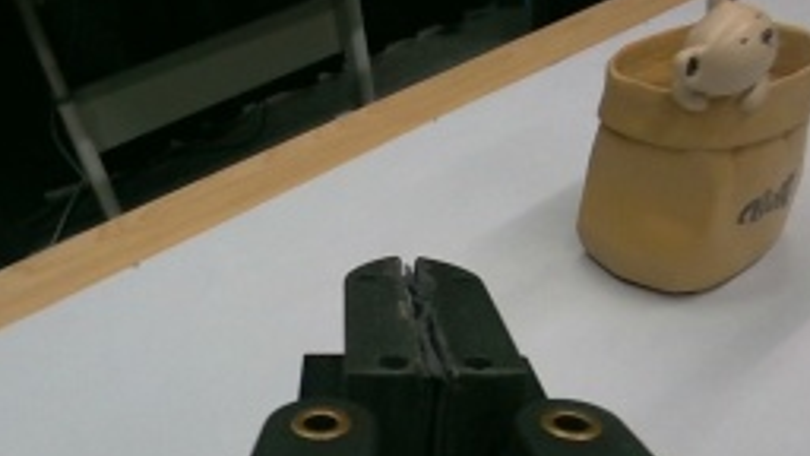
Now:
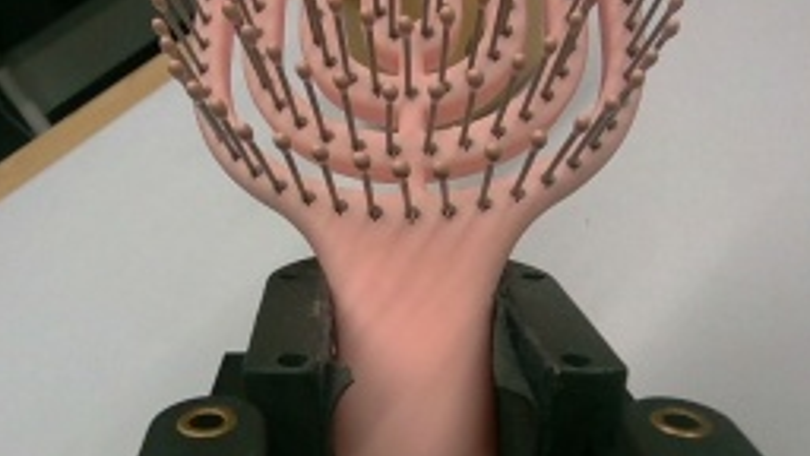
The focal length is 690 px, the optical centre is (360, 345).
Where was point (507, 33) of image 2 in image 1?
out of view
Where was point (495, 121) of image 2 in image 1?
out of view
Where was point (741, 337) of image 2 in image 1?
out of view
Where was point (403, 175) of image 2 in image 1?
out of view
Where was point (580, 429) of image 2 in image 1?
on the gripper
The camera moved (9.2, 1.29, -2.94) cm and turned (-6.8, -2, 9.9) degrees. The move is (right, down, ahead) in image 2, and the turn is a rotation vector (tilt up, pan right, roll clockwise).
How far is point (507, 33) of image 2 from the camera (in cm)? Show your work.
In image 1: out of view, so can't triangulate
Depth ~ 9.8 cm
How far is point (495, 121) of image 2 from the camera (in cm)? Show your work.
In image 1: out of view, so can't triangulate
Depth ~ 9.7 cm
